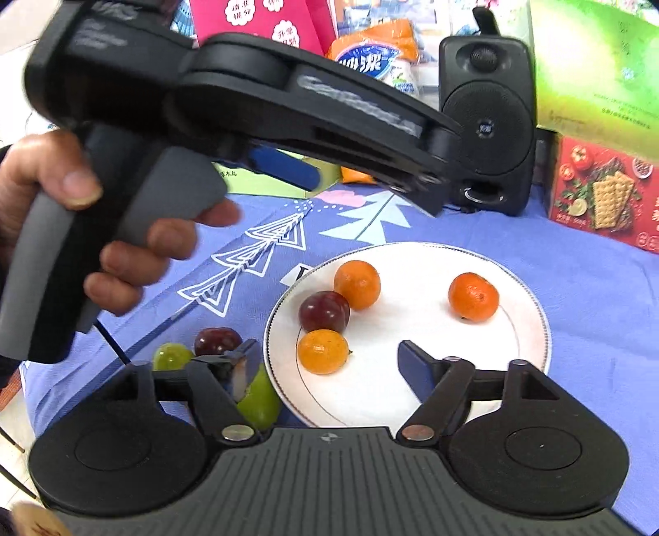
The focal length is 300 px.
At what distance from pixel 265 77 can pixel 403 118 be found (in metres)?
0.046

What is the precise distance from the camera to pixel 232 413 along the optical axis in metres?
0.063

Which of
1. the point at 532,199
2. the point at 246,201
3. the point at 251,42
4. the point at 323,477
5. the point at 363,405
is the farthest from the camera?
the point at 246,201

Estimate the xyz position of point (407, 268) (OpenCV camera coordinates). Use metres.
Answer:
(0.070, 0.000, 0.273)

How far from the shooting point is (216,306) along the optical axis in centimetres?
27.3

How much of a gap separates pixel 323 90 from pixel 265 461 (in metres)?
0.097

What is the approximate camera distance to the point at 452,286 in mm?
219

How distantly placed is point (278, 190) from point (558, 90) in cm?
43.4

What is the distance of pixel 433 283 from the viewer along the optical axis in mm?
258

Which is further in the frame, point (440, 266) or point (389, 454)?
point (440, 266)

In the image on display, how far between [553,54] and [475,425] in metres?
0.428

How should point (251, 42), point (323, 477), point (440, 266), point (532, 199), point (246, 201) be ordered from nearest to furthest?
point (323, 477), point (251, 42), point (440, 266), point (532, 199), point (246, 201)

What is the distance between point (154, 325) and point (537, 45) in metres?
0.542

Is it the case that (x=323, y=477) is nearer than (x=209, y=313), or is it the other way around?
(x=323, y=477)

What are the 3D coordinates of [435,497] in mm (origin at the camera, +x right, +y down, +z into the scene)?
(17, 38, 38)

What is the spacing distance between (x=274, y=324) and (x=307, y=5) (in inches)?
18.86

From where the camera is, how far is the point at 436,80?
39.6 centimetres

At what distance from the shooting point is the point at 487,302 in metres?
0.198

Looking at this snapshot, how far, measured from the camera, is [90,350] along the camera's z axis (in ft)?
0.758

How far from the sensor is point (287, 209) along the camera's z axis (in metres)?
0.424

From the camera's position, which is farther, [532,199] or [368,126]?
[532,199]

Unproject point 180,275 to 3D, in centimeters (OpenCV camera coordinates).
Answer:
(-17.1, 0.9, 32.1)

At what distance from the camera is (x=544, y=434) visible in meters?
0.047
